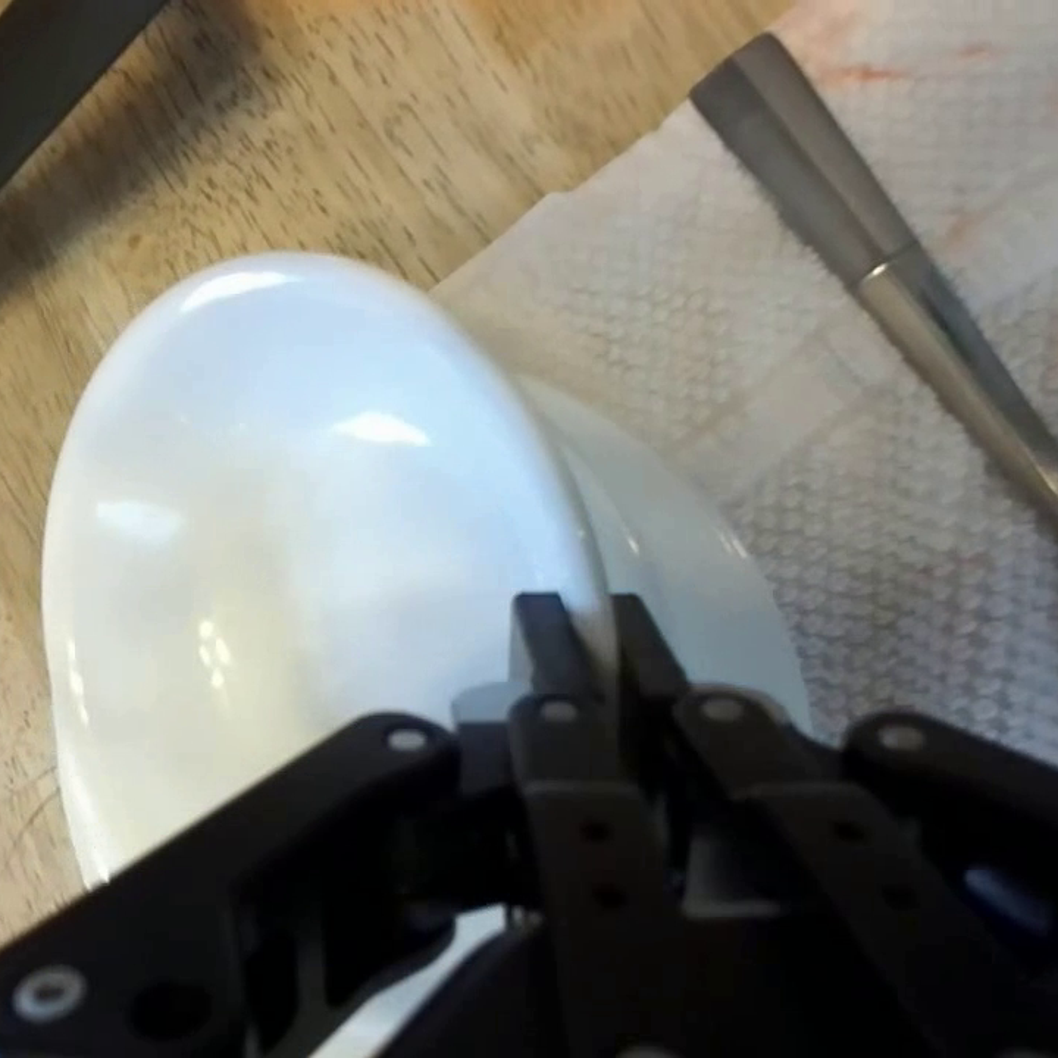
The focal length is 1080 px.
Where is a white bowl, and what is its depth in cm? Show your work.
Pixel: (318, 497)
Opposite edges: (43, 599), (658, 460)
Apparent size = sqrt((658 - 43)**2 + (599 - 460)**2) = 631 px
True size ~ 13.2 cm
Distance = focal length * true size / apparent size = 1080 * 13.2 / 631 = 22.6 cm
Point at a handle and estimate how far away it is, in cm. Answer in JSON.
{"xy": [756, 97], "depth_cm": 22.0}
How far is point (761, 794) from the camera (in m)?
0.104
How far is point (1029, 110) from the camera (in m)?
0.201
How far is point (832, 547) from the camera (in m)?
0.216
